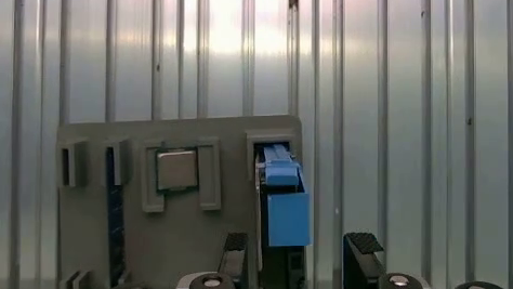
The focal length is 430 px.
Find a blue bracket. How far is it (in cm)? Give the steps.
Position in the image: (288, 197)
Endpoints: (266, 196), (307, 194)
Size in pixels = √((307 - 266)² + (196 - 194)²) = 41 px
Actual size ≈ 2.1 cm
Depth = focal length · actual size / size in pixels = 430 · 2.1 / 41 = 22.0 cm
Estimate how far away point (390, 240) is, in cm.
37.9
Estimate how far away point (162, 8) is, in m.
0.379
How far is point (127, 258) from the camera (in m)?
0.361
